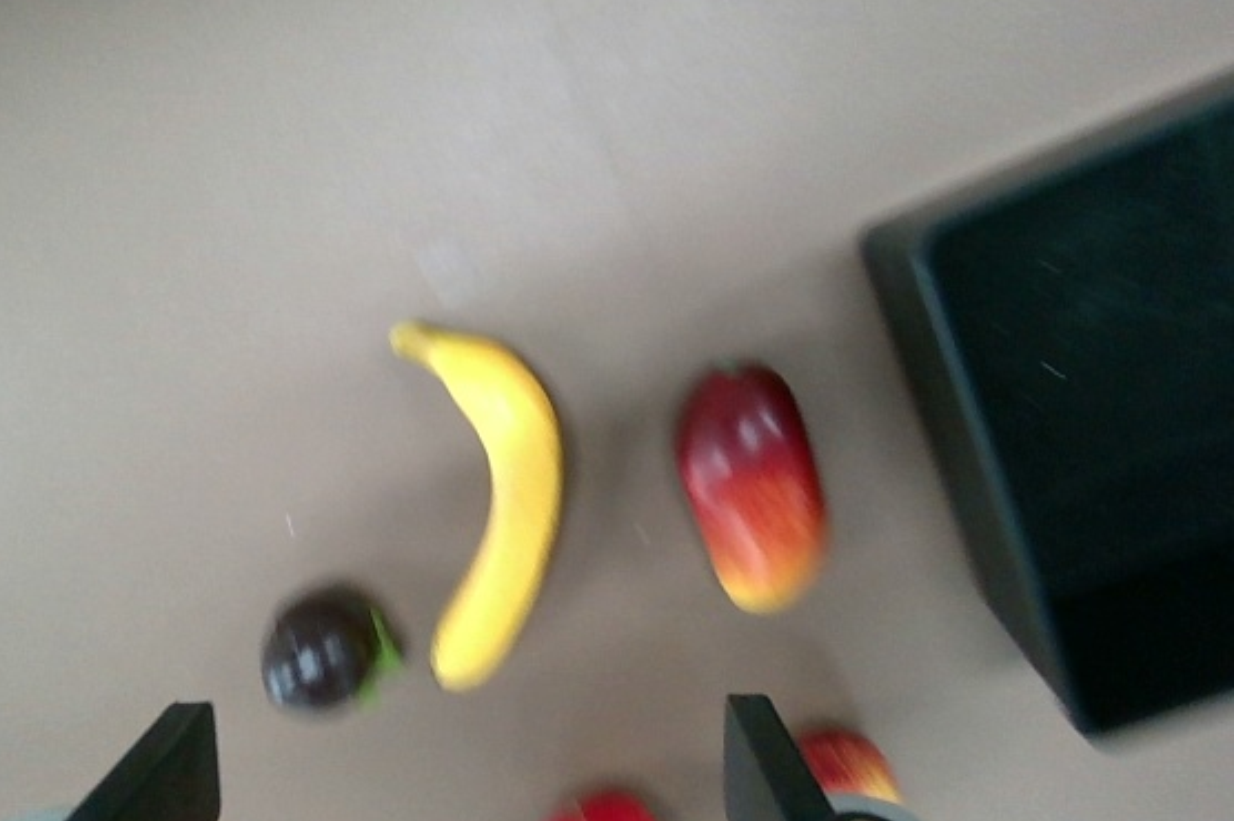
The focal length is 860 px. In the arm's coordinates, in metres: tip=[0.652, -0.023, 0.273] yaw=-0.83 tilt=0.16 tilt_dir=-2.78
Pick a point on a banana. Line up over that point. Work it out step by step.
Banana: pixel (496, 389)
Going straight down, the gripper lands at: (540, 396)
Offset right in the picture ≈ -0.020 m
Offset up in the picture ≈ 0.005 m
Picture right, in the arm's axes = (cos(yaw), sin(yaw)) = (cos(-0.83), sin(-0.83)) = (0.675, -0.738)
Picture up, in the arm's axes = (-sin(yaw), cos(yaw)) = (0.738, 0.675)
Move = offset right × picture right + offset up × picture up = -0.020 × (0.675, -0.738) + 0.005 × (0.738, 0.675) = (-0.010, 0.018) m
New position = tip + move = (0.652, -0.023) + (-0.010, 0.018) = (0.642, -0.005) m
Length of the move = √((-0.010)² + 0.018²) = 0.021 m
Lined up before the move (within 0.02 m)? 0.021 ≥ 0.02, so no
